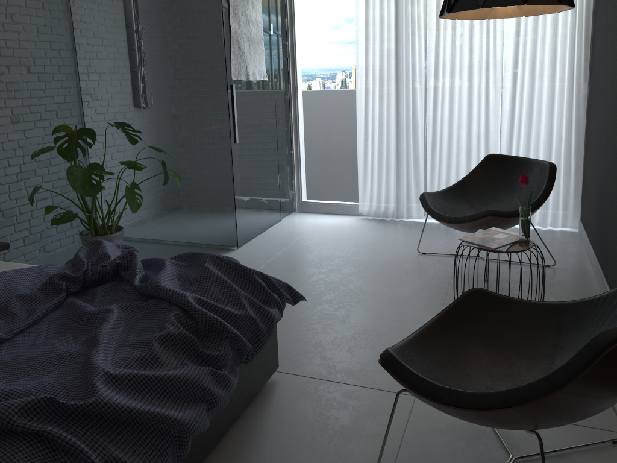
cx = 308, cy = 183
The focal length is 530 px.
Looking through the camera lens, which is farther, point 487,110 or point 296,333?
point 487,110

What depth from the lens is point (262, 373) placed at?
2232 mm

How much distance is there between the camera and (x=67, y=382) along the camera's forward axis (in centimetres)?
141

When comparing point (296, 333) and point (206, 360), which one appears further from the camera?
point (296, 333)

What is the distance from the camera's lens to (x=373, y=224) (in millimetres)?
4721

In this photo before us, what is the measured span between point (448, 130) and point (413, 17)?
0.99m

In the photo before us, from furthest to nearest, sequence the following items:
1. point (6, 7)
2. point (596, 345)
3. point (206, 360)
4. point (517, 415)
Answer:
point (6, 7)
point (206, 360)
point (517, 415)
point (596, 345)

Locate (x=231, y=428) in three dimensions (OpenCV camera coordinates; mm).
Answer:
(-294, 935, 2038)

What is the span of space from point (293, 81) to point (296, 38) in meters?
0.40

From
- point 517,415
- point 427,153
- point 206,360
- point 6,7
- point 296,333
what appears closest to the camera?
point 517,415

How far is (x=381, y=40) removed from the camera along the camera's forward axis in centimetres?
453

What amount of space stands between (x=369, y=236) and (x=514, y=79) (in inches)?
66.7

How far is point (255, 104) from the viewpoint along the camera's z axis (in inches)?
172

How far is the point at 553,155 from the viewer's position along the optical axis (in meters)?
4.29

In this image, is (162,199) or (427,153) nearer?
(162,199)

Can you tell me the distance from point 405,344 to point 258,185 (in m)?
2.78

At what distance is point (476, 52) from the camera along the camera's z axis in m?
4.36

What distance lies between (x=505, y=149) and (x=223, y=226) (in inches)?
94.2

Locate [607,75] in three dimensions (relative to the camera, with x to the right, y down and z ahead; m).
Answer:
(1.83, -0.66, 3.26)

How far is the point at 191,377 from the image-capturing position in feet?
4.99

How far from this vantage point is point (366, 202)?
491 cm

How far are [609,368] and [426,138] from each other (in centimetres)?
346

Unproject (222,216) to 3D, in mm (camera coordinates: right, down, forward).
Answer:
(-672, 256, 4168)
